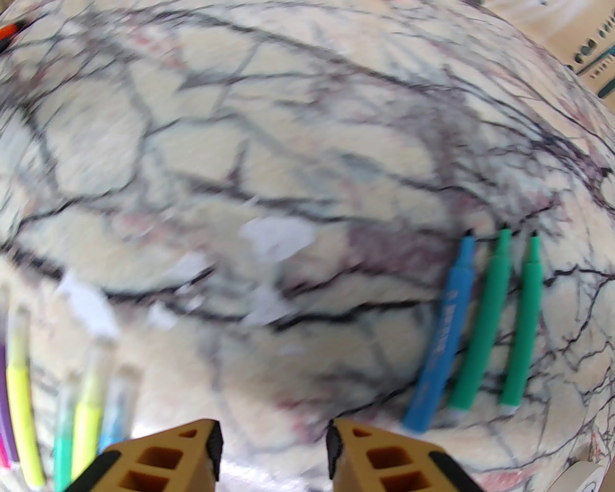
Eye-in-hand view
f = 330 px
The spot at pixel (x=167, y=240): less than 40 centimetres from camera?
Yep
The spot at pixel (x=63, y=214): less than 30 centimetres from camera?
Yep
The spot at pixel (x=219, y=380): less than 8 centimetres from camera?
Nope
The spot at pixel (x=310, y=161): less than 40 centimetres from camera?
Yep
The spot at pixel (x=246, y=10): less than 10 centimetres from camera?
Nope
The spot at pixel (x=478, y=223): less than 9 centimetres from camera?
Nope
